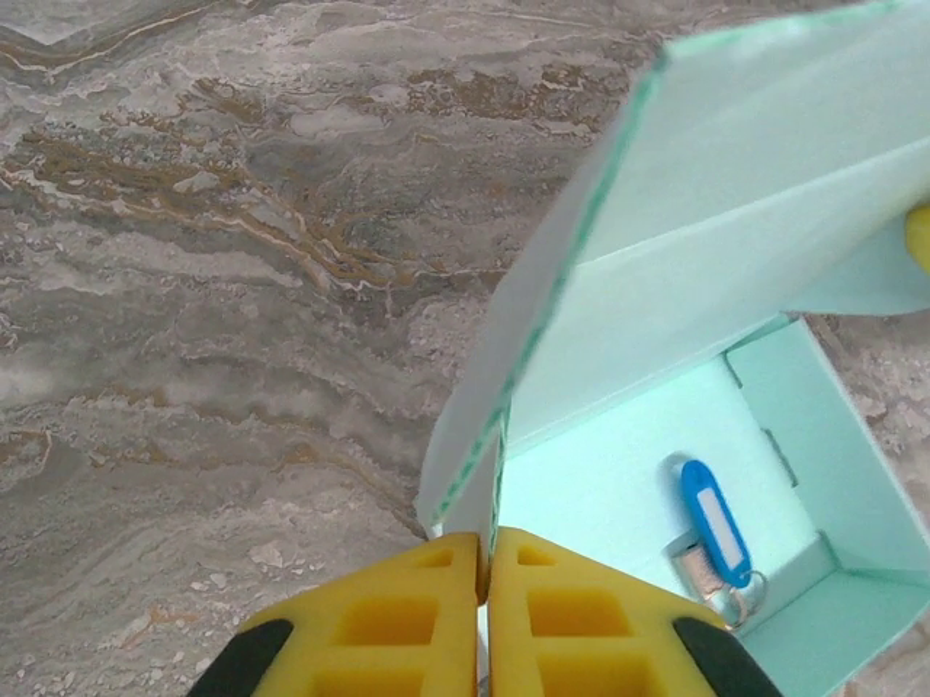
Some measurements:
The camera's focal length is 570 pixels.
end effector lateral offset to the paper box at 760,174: 4.2 centimeters right.
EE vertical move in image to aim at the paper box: Up.
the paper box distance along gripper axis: 2.0 centimeters.
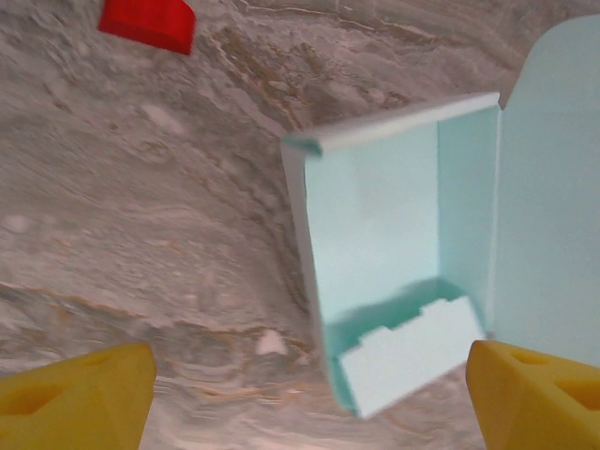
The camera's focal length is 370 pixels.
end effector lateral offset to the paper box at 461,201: 9.2 centimeters right.
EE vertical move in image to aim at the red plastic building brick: Up.
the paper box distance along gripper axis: 13.8 centimeters.
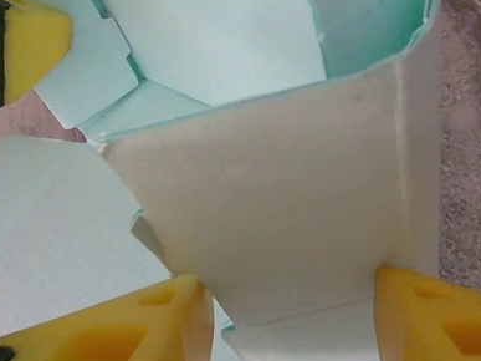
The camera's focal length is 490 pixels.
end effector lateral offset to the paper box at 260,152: 0.6 centimeters left.
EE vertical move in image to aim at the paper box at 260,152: Up.
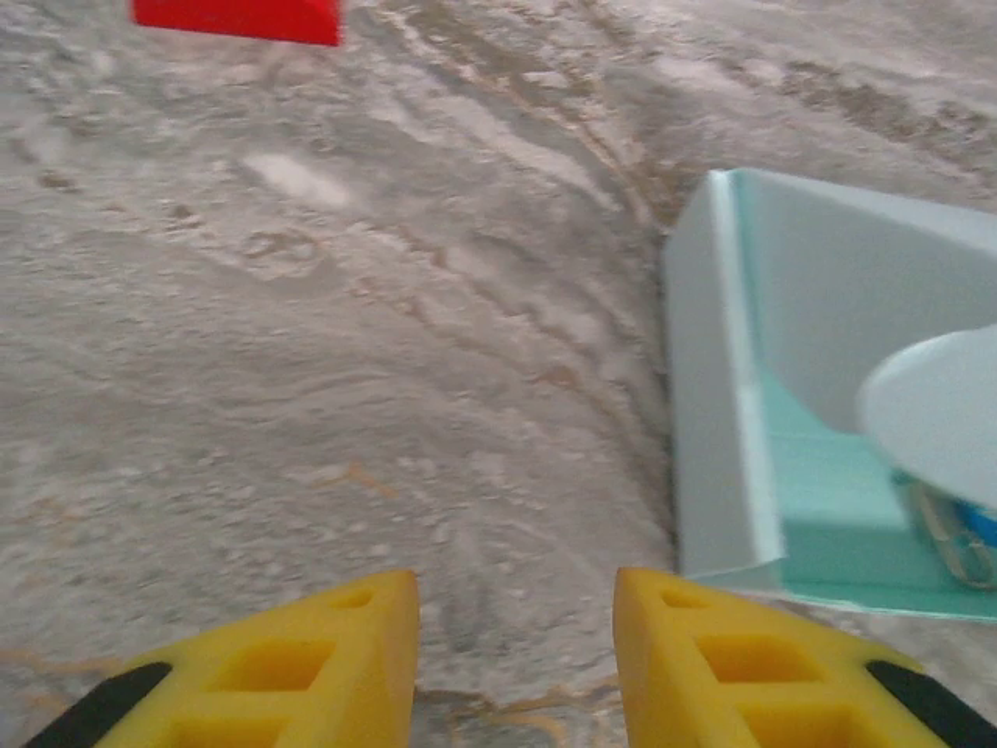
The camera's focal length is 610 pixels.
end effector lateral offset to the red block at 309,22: 6.8 centimeters left.
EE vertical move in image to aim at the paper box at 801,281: Up.
